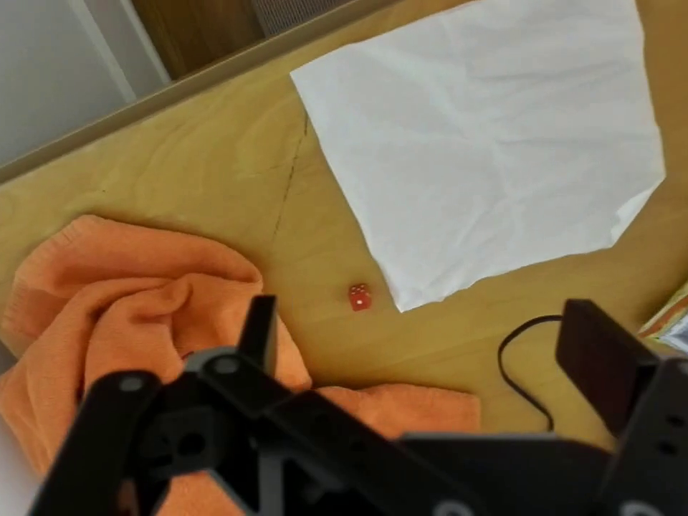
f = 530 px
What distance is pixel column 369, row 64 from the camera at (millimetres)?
~342 mm
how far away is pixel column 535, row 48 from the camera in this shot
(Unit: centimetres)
~33.2 cm
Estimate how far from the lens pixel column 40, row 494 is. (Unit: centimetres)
~7.8 cm
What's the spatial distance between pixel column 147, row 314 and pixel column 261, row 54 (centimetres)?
~21.1 cm
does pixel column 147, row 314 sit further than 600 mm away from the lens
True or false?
false
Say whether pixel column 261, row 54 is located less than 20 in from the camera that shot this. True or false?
true
